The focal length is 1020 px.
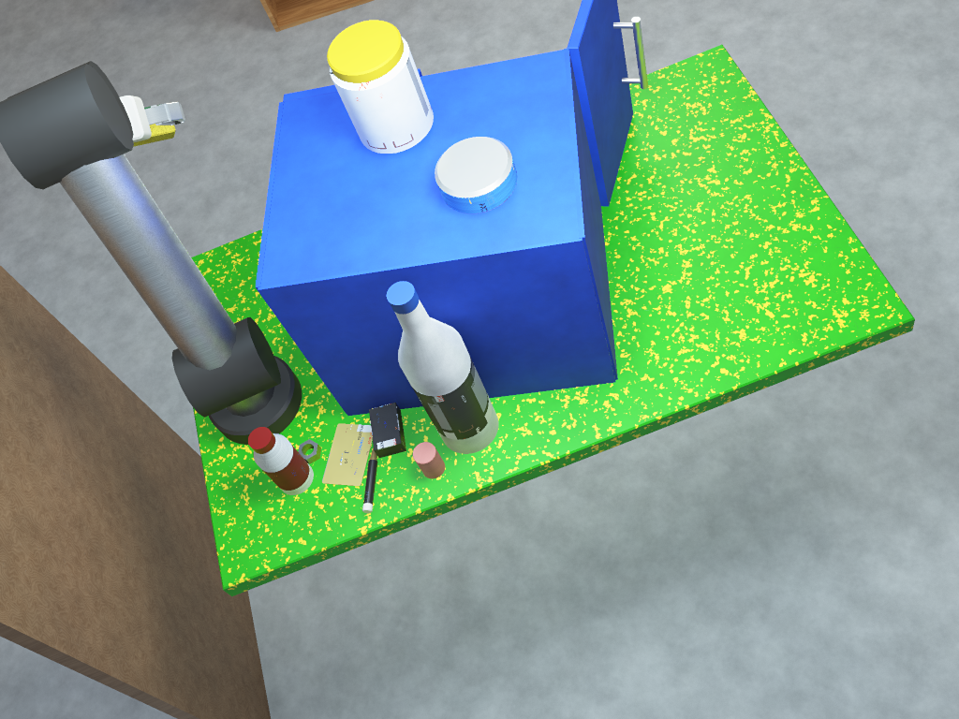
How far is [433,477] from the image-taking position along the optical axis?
1.27 metres

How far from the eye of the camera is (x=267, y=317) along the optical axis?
146.8 centimetres

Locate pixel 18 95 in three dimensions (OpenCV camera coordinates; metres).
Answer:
(-0.472, -0.270, 1.045)

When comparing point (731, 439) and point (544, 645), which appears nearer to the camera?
point (544, 645)

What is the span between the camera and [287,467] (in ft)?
4.10

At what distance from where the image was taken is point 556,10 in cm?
263.6

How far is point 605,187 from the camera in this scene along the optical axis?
1393 millimetres

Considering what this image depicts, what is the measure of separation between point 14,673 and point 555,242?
1.56 meters

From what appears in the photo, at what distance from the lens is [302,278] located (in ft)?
3.61

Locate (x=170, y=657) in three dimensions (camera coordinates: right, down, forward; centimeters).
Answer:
(-46.4, 44.8, 153.2)

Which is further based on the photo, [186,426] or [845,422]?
[186,426]

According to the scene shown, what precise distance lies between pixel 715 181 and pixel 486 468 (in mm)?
518

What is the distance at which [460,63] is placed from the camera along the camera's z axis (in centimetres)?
261.8

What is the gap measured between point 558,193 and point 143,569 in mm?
913

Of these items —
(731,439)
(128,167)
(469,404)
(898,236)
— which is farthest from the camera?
(898,236)

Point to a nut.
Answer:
(307,447)

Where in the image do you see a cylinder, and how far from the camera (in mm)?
[429,460], 1233 mm

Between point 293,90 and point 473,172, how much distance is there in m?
1.79

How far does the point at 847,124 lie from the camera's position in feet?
7.32
